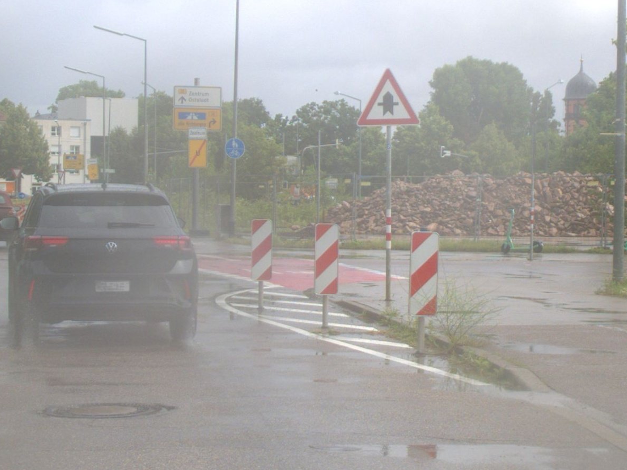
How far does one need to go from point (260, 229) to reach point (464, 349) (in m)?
6.71

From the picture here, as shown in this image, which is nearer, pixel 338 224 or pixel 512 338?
pixel 512 338

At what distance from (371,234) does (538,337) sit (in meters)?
3.15

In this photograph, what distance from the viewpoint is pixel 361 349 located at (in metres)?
19.4

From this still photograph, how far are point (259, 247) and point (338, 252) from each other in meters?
3.25

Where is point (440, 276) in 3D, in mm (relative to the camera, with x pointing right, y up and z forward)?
(1137, -368, 16350)

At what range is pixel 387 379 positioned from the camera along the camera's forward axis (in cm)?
1625

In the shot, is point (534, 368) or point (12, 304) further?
point (12, 304)

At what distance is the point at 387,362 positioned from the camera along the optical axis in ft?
63.5

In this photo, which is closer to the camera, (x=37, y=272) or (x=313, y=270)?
(x=37, y=272)

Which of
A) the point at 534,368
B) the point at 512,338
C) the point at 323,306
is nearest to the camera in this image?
the point at 534,368

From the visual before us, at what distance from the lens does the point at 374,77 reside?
1928 cm

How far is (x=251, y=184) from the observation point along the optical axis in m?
22.6

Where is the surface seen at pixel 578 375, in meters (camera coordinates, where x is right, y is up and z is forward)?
(2.34, -1.24, 16.17)

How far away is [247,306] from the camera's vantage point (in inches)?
888

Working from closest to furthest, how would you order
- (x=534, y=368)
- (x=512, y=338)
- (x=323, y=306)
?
(x=534, y=368) → (x=512, y=338) → (x=323, y=306)

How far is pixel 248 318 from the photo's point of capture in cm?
2257

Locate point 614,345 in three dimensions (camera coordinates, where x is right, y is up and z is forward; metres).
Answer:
(2.67, -0.98, 16.22)

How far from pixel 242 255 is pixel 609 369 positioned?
5989 mm

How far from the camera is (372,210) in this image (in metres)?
19.4

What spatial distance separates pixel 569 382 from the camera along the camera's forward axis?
13.8 metres

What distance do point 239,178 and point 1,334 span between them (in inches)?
262

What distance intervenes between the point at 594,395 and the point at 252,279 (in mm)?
9760
